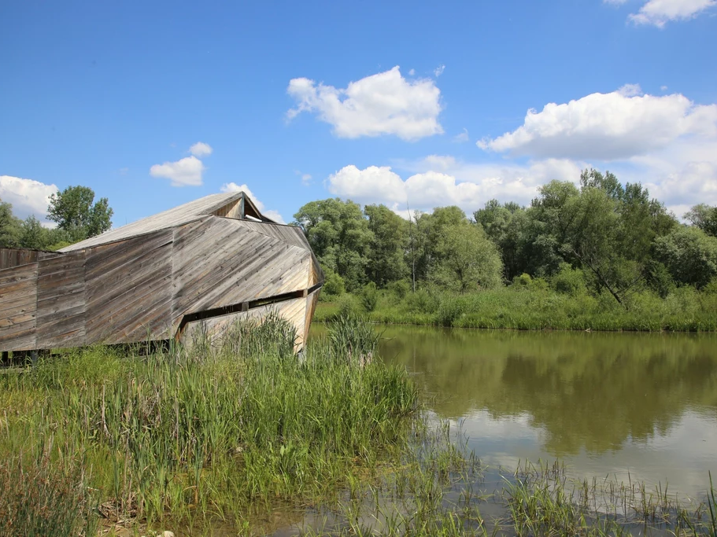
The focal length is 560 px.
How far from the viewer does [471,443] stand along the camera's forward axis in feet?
23.5

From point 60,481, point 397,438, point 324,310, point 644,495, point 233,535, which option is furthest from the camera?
point 324,310

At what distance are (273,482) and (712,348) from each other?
54.2ft

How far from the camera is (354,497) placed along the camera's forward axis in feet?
16.6

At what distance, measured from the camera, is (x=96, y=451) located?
4.98 m

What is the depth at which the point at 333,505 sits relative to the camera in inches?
193

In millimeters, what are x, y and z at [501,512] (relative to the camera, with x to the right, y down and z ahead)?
(1259, 2143, 4852)

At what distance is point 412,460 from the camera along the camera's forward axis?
6.04m

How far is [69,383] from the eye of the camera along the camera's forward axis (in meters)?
6.94

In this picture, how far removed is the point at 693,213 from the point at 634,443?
3944cm

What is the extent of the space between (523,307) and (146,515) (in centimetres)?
2300

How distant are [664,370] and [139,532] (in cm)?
1270

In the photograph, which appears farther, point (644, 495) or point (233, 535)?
point (644, 495)

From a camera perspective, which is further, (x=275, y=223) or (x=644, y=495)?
(x=275, y=223)

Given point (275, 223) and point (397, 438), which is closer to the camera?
point (397, 438)

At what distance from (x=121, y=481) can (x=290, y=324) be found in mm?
5519

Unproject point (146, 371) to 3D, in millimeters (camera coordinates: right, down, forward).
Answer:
(-2276, 1110, 6062)

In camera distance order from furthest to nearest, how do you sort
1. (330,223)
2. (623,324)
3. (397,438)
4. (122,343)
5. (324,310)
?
(330,223)
(324,310)
(623,324)
(122,343)
(397,438)

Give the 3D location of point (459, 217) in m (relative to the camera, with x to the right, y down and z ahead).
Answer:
(7.50, -3.80, 41.14)

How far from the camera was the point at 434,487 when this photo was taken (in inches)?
204

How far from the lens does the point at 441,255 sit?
32683 millimetres

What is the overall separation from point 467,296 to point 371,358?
18520 millimetres

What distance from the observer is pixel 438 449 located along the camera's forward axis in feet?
21.3
